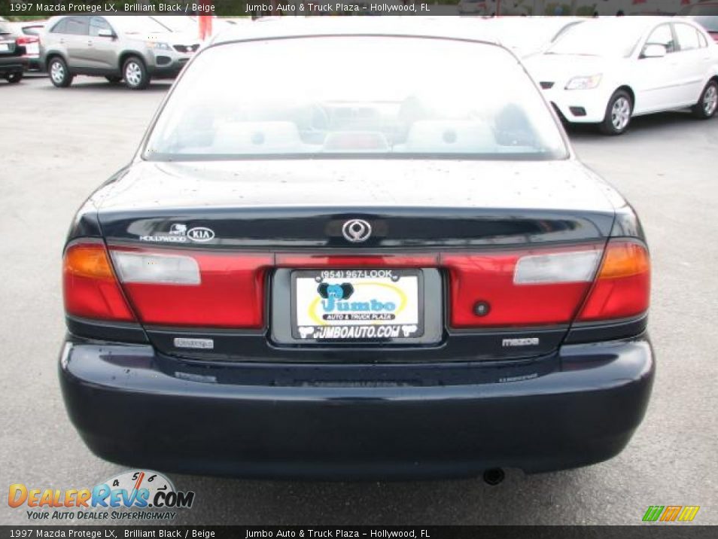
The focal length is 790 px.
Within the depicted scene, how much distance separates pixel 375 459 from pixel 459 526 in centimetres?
63

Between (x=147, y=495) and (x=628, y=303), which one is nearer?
(x=628, y=303)

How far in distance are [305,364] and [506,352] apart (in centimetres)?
56

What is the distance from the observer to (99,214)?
225 cm

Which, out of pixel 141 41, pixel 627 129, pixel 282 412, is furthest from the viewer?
pixel 141 41

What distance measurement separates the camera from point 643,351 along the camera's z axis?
2.30 m

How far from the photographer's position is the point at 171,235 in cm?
214

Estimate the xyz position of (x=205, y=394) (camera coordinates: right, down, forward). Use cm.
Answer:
(-41, 34, 212)

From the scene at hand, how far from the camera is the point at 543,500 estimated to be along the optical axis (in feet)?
9.07

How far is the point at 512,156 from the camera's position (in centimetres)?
278

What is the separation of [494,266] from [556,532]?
1006mm

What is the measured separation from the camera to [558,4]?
28.0 meters

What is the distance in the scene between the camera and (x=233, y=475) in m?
2.21

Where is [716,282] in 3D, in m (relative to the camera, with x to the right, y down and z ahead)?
(2.31, 0.09, 5.11)

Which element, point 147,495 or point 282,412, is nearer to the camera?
point 282,412

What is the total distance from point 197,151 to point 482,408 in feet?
4.63

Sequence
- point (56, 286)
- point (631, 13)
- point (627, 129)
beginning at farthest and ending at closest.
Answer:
point (631, 13)
point (627, 129)
point (56, 286)

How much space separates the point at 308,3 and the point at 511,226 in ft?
68.8

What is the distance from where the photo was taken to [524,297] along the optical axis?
2.19 m

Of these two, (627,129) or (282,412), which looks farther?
(627,129)

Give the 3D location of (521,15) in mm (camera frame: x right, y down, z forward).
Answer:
(5802, -9045, 28102)

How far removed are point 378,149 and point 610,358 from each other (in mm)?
1090

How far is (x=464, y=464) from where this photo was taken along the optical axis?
7.18 feet
